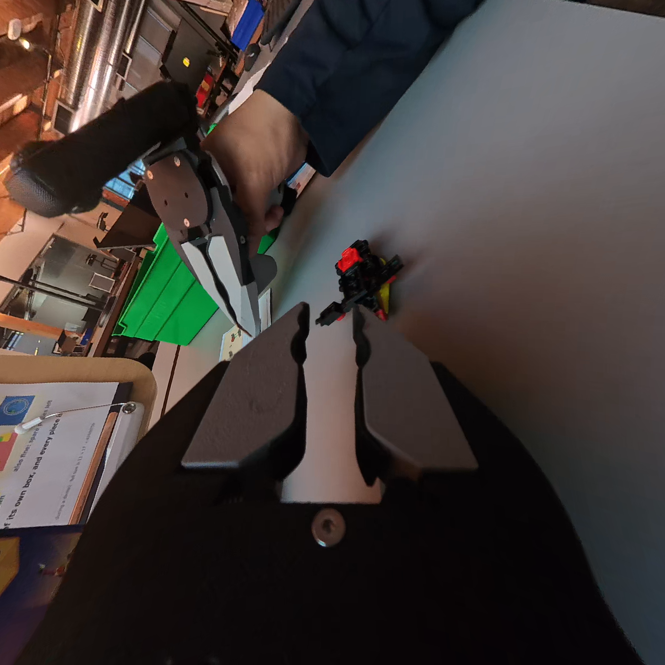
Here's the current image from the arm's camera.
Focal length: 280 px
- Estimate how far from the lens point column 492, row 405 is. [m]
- Close to 0.114 m.
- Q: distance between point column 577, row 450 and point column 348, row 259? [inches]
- Around 5.6 in, point to point.
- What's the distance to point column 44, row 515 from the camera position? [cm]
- 23.4 cm.
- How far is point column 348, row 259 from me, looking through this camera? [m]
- Estimated at 0.181 m.
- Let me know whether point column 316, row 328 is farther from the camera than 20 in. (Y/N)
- N
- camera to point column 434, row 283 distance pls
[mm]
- I'd say 156 mm.
